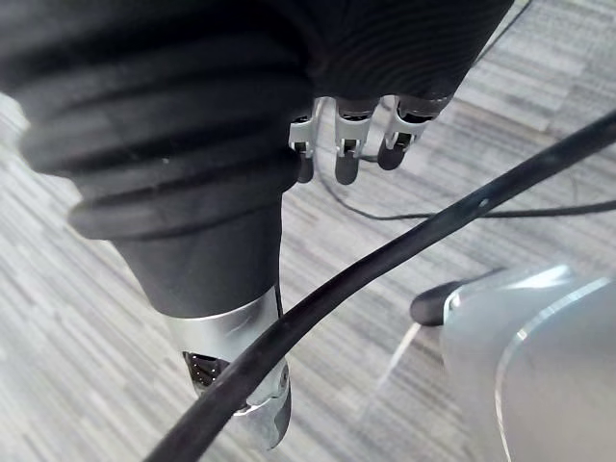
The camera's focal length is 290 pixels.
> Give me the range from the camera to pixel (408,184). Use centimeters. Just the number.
57.8
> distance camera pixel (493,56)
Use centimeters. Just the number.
54.5
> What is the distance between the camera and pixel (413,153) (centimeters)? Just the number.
58.0
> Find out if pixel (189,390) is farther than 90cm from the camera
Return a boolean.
false
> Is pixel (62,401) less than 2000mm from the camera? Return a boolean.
true
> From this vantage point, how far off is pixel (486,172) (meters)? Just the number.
0.536
